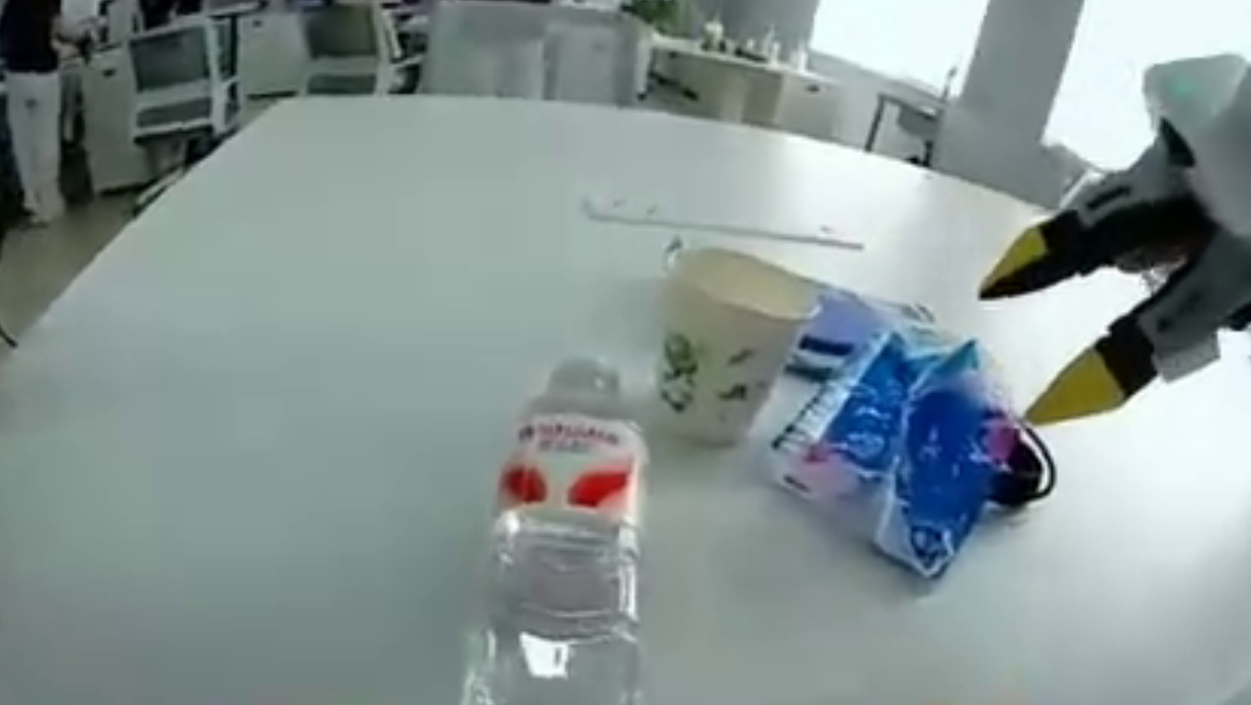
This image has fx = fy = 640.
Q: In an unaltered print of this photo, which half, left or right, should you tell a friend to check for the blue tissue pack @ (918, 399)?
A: right
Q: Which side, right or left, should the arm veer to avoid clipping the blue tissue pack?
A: left
